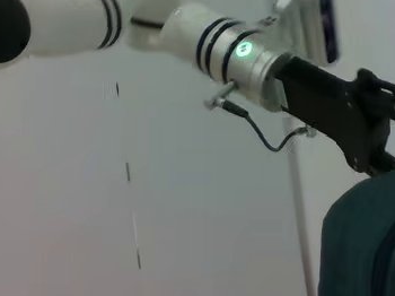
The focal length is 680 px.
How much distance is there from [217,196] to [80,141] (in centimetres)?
29.9

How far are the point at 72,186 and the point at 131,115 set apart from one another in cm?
18.4

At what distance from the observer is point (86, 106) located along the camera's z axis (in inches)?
55.88

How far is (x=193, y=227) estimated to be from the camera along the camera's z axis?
140.6cm

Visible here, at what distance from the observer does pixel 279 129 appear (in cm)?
139.6

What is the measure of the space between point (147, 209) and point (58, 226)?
0.589 feet

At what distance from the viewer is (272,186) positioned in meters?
1.393

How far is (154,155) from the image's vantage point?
141.3 centimetres

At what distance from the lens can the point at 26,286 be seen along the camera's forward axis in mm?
1417

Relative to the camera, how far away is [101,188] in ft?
4.651

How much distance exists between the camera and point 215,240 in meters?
1.403

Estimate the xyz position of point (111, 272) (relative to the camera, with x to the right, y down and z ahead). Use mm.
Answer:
(-171, 248, 1414)

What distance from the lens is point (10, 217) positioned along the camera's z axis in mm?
1421

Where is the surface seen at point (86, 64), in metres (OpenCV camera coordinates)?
(-0.227, -0.171, 1.419)

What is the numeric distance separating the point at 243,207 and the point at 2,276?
0.492 meters

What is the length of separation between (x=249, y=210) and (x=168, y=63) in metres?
0.345

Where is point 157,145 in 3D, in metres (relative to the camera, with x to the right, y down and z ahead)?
(-0.082, -0.006, 1.412)

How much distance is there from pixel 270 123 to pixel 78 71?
1.336ft
